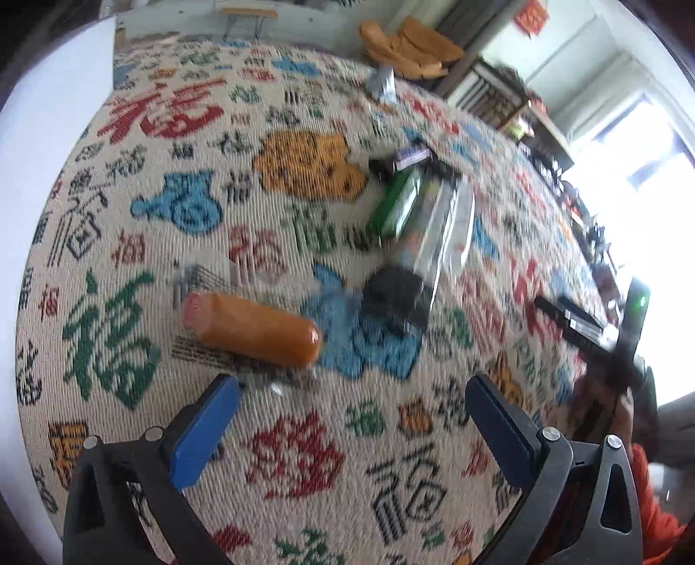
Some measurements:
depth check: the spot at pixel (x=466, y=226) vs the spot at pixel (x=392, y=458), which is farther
the spot at pixel (x=466, y=226)
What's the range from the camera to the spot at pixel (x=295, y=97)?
The spot at pixel (x=295, y=97) sits about 21.8 cm away.
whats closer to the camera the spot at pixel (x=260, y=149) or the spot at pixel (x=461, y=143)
The spot at pixel (x=260, y=149), it seems.
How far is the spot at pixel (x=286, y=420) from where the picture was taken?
Around 11.4 cm.
